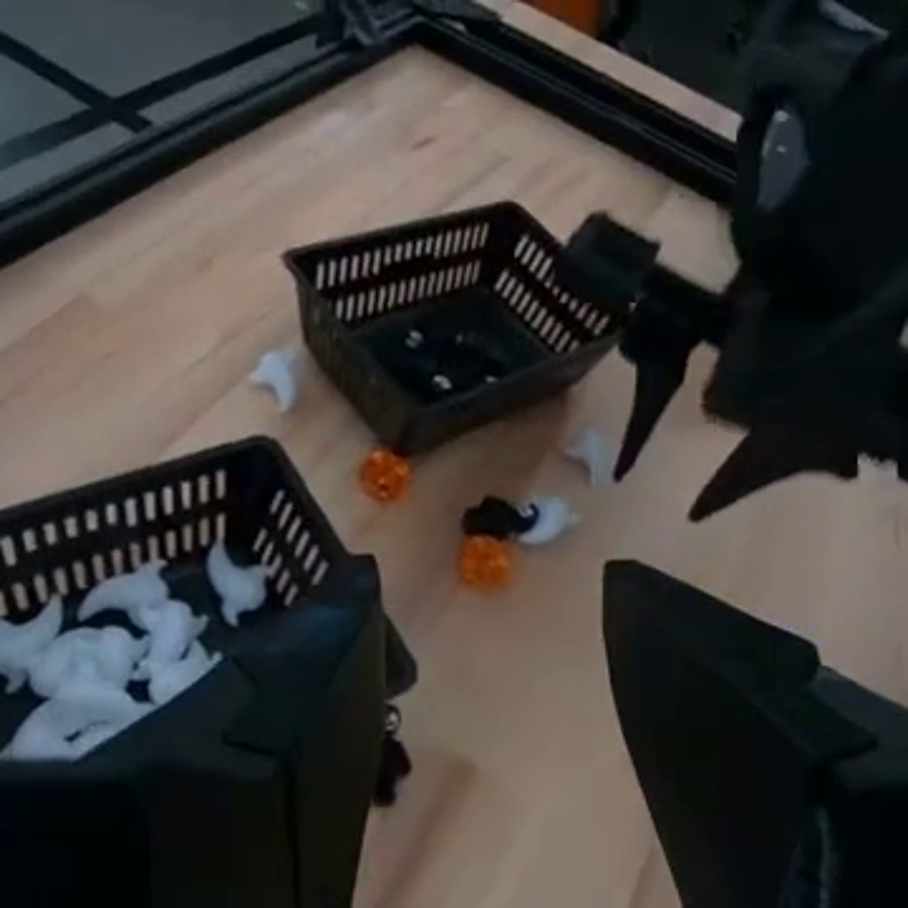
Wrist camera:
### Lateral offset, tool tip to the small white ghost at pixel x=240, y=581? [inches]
Just about 3.5 inches to the left.

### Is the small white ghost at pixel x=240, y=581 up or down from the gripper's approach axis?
It's down in the gripper's frame.

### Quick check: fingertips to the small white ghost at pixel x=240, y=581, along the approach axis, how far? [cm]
Close to 18.3 centimetres.

